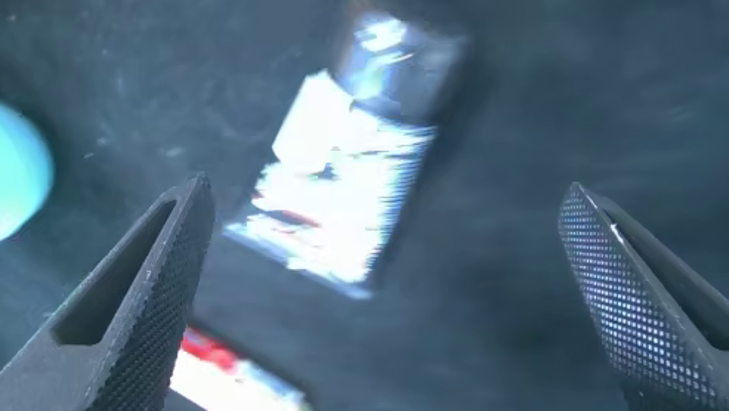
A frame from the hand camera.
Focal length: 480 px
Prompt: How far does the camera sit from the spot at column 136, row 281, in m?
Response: 0.088 m

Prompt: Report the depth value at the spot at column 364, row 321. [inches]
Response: 9.6 in

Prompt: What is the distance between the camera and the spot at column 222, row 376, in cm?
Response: 24.8 cm

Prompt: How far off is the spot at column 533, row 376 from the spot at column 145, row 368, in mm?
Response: 204 mm

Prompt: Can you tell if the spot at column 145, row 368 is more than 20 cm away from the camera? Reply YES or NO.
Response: NO

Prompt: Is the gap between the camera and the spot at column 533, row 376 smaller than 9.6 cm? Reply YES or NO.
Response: NO

